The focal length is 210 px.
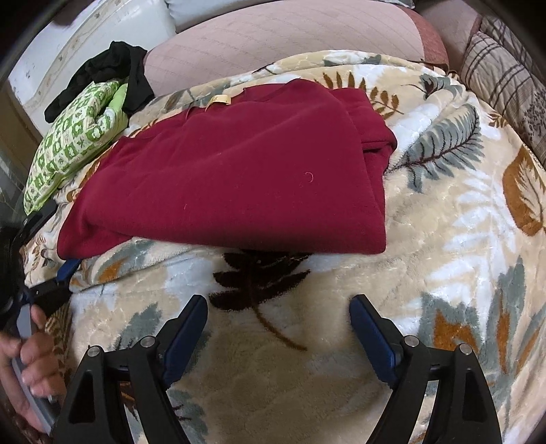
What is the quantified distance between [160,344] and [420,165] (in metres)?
0.206

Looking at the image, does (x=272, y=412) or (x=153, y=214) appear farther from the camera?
(x=153, y=214)

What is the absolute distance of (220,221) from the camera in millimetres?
121

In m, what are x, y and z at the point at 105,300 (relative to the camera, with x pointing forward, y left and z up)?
(0.147, 0.161, -0.055)

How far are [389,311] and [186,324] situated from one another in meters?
0.105

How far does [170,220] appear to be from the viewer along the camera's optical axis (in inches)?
5.01

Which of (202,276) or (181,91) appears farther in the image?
(181,91)

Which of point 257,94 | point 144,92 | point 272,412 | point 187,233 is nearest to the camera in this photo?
point 272,412

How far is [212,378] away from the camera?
10.3cm

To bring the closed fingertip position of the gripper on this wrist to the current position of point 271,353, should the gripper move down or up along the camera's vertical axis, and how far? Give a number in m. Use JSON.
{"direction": "down", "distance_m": 0.026}

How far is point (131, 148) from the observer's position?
25.7 centimetres

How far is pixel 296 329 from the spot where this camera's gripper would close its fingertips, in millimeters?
25

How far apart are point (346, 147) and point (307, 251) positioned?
0.075 metres

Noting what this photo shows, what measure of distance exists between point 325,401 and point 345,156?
0.479 ft

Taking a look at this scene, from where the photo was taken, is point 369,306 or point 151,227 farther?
point 151,227

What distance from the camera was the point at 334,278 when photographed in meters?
0.118

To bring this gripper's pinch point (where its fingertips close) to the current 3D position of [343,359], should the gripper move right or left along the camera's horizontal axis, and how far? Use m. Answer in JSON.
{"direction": "right", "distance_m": 0.035}

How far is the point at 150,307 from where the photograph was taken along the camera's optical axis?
134 mm

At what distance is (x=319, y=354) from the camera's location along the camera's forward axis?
0.329 ft

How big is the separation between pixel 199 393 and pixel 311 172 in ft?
0.505

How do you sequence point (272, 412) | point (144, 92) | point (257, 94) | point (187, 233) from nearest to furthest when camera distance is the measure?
point (272, 412) → point (187, 233) → point (257, 94) → point (144, 92)

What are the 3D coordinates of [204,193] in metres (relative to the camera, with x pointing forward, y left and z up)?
(0.127, 0.045, 0.031)

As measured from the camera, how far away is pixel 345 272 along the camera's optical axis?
11.8cm

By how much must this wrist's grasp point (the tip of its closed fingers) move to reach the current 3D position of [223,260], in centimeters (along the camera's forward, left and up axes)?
(1.3, 3.7, 2.4)

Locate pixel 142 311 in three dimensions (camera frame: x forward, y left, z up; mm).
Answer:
(134, 103, -54)

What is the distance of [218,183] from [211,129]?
118 mm

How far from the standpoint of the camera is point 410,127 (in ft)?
0.471
